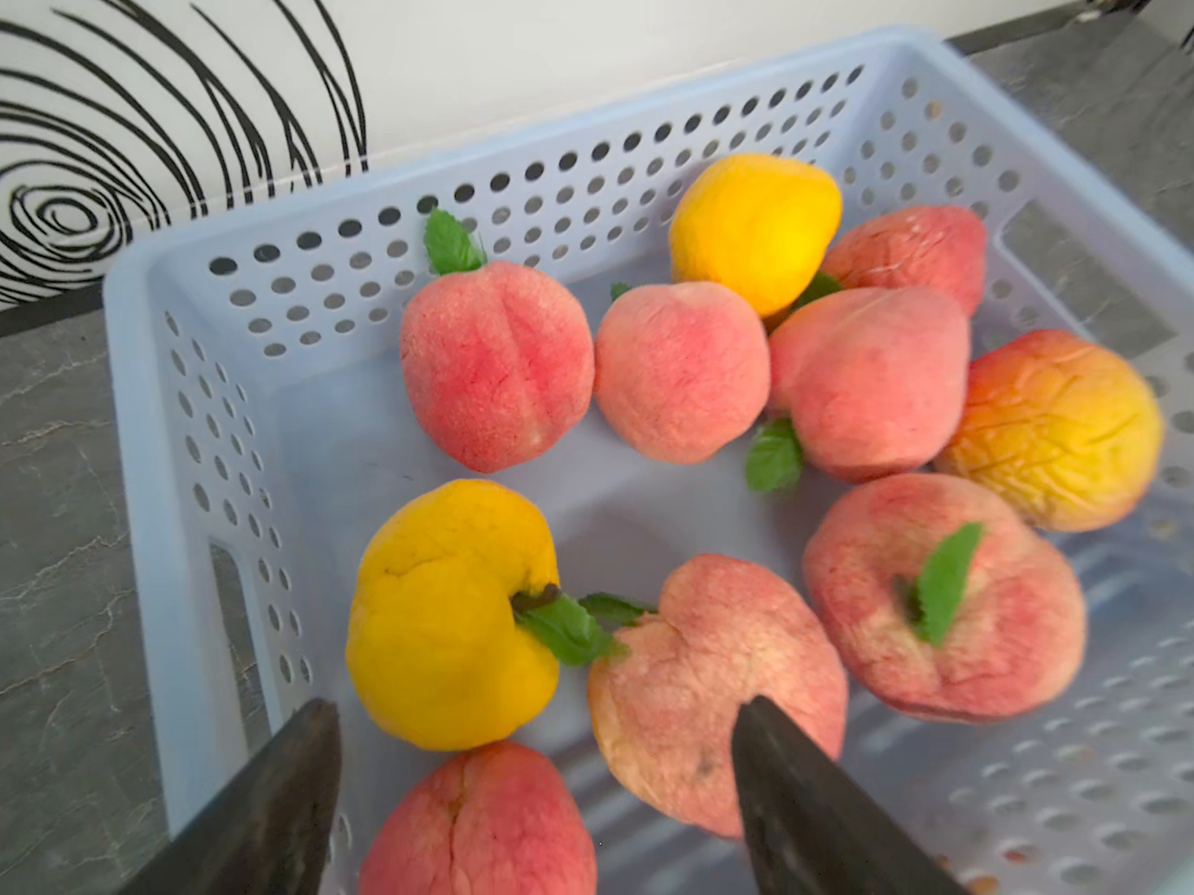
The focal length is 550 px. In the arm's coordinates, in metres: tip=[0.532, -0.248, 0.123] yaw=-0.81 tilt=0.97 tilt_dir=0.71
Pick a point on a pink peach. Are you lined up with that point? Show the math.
Pink peach: pixel (487, 831)
Going straight down, the gripper lands at: (519, 724)
Gap right in the picture ≈ -0.007 m
Gap up in the picture ≈ -0.022 m
Picture right, in the arm's axes = (cos(yaw), sin(yaw)) = (cos(-0.81), sin(-0.81)) = (0.689, -0.724)
Picture up, in the arm's axes = (-sin(yaw), cos(yaw)) = (0.724, 0.689)
Move = gap right × picture right + gap up × picture up = -0.007 × (0.689, -0.724) + (-0.022) × (0.724, 0.689) = (-0.021, -0.010) m
Goal = tip + move = (0.532, -0.248) + (-0.021, -0.010) = (0.511, -0.258) m
Length of the move = √((-0.021)² + (-0.010)²) = 0.023 m
Lined up (within 0.02 m)? 0.023 ≥ 0.02, so no
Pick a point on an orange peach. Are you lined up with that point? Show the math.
Orange peach: pixel (683, 340)
Going straight down, the gripper lands at: (519, 724)
Gap right in the picture ≈ 0.053 m
Gap up in the picture ≈ 0.105 m
Picture right, in the arm's axes = (cos(yaw), sin(yaw)) = (cos(-0.81), sin(-0.81)) = (0.689, -0.724)
Picture up, in the arm's axes = (-sin(yaw), cos(yaw)) = (0.724, 0.689)
Move = gap right × picture right + gap up × picture up = 0.053 × (0.689, -0.724) + 0.105 × (0.724, 0.689) = (0.113, 0.034) m
Goal = tip + move = (0.532, -0.248) + (0.113, 0.034) = (0.645, -0.214) m
Length of the move = √(0.113² + 0.034²) = 0.118 m
Lined up (within 0.02 m)? 0.118 ≥ 0.02, so no
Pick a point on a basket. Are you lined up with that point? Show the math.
Basket: pixel (1139, 788)
Going straight down, the gripper lands at: (519, 724)
Gap right in the picture ≈ 0.162 m
Gap up in the picture ≈ -0.014 m
Picture right, in the arm's axes = (cos(yaw), sin(yaw)) = (cos(-0.81), sin(-0.81)) = (0.689, -0.724)
Picture up, in the arm's axes = (-sin(yaw), cos(yaw)) = (0.724, 0.689)
Move = gap right × picture right + gap up × picture up = 0.162 × (0.689, -0.724) + (-0.014) × (0.724, 0.689) = (0.101, -0.127) m
Goal = tip + move = (0.532, -0.248) + (0.101, -0.127) = (0.633, -0.375) m
Length of the move = √(0.101² + (-0.127)²) = 0.162 m
Lined up (within 0.02 m)? 0.162 ≥ 0.02, so no
